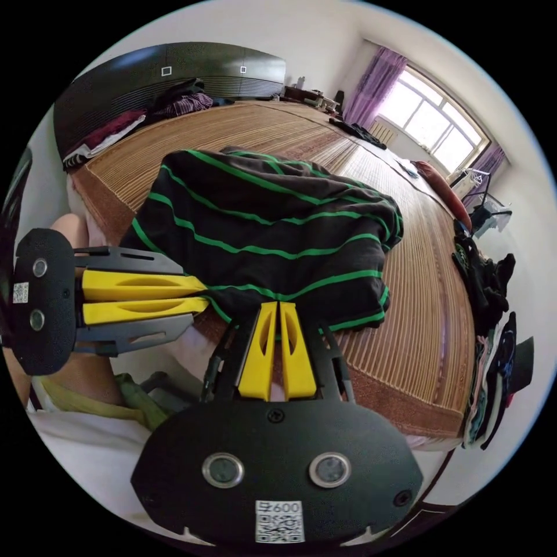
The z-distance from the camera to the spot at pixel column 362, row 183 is 30.7 centimeters.
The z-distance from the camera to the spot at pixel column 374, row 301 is 19.1 centimeters.
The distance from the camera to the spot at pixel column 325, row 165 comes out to 40.9 centimeters.
